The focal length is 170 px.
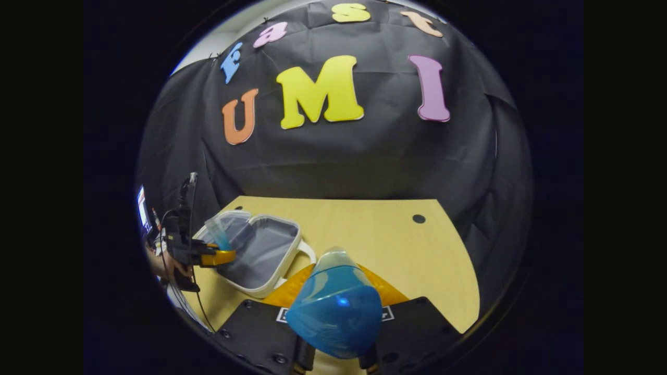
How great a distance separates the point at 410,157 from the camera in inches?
25.64

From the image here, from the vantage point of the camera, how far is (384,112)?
0.568 meters

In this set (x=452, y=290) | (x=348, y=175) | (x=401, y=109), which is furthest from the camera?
(x=348, y=175)

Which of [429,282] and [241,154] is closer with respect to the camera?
[429,282]

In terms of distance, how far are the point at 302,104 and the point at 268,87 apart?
22.4 cm

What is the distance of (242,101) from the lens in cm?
64.0

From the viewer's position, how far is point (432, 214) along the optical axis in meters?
0.621

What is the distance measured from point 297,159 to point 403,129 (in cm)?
49.1

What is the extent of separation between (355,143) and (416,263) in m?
0.561

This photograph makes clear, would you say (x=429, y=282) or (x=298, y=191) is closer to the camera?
(x=429, y=282)

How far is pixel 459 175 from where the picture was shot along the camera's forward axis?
0.635 meters

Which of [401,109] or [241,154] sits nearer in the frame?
[401,109]

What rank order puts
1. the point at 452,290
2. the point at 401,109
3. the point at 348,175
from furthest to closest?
the point at 348,175 > the point at 401,109 > the point at 452,290

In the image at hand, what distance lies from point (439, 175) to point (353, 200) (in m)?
0.436

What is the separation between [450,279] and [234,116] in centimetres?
119.8

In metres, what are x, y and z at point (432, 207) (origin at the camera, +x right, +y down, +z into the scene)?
(0.451, 0.018, 0.667)

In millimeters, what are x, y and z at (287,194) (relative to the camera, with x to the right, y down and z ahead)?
(-231, -57, 892)

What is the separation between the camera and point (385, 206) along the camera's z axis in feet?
2.374

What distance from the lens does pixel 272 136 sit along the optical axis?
2.370 ft

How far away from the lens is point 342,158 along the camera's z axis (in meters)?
0.722

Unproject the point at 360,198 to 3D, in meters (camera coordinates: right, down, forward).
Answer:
(0.144, -0.026, 0.822)

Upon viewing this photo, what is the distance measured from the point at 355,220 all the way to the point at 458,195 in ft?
1.853

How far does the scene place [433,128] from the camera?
55.4 cm
